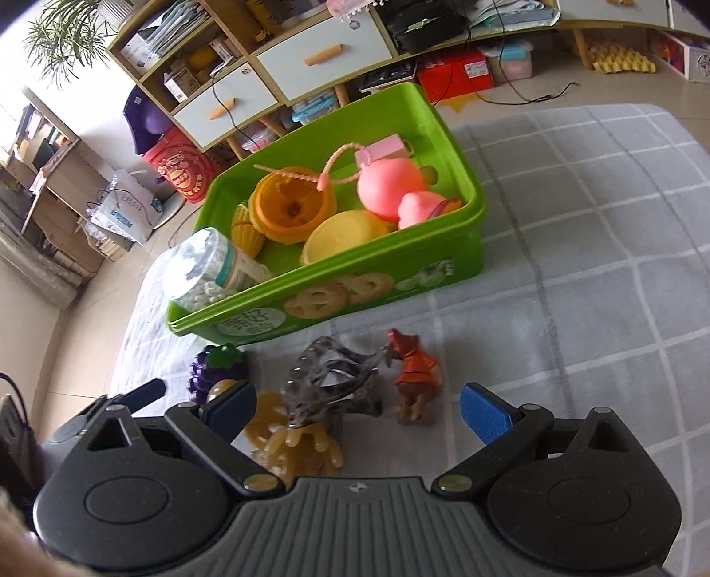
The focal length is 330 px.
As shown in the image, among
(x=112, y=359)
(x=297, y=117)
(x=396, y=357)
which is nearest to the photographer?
(x=396, y=357)

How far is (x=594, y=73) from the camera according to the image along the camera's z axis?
0.664 m

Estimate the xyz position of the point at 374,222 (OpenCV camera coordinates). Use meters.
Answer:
(0.012, -0.062, 0.233)

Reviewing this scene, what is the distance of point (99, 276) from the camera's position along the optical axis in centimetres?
174.5

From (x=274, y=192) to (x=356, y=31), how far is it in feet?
2.561

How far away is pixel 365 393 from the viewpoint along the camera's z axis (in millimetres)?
181

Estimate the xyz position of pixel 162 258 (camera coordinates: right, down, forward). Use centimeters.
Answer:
(-32.1, -8.2, 47.4)

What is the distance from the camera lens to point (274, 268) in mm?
311

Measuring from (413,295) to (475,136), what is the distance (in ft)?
0.631

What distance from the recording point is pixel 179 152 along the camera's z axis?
1110mm

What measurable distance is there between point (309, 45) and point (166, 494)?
3.475ft

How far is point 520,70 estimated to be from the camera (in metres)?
0.744

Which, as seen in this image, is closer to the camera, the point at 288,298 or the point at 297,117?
the point at 288,298

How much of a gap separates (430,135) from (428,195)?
0.376 ft

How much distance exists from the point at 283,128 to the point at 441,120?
104.0 centimetres

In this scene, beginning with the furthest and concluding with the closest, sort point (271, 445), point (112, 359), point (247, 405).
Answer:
point (112, 359) → point (271, 445) → point (247, 405)

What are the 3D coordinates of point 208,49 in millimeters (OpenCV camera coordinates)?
(-527, -917, 815)

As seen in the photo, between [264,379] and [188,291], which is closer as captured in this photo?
[188,291]

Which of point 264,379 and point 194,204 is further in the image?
point 194,204

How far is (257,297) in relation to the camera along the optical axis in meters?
0.207

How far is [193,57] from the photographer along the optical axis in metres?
0.820

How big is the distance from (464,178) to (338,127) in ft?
0.614

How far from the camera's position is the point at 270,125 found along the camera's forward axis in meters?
1.012
